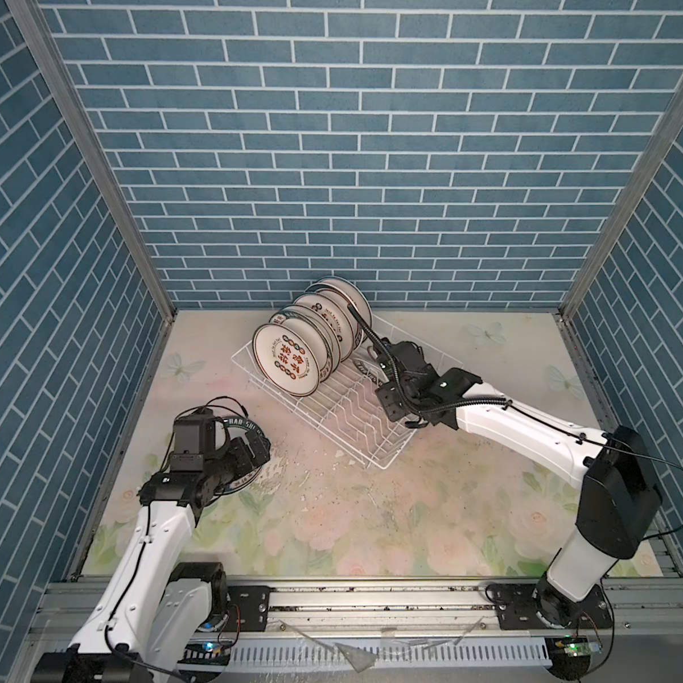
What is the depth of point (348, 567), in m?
0.801
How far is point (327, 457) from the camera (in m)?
0.941
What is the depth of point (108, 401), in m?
0.978
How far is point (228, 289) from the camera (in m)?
1.225
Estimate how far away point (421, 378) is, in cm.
65.3
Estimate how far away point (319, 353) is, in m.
0.985
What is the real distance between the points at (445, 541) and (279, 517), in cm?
34.0
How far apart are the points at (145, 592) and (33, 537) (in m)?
0.452
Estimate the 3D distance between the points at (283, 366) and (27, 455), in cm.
51.4
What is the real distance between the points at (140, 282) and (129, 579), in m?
0.865
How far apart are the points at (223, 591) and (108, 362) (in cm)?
58.0
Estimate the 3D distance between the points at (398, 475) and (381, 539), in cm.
14.0
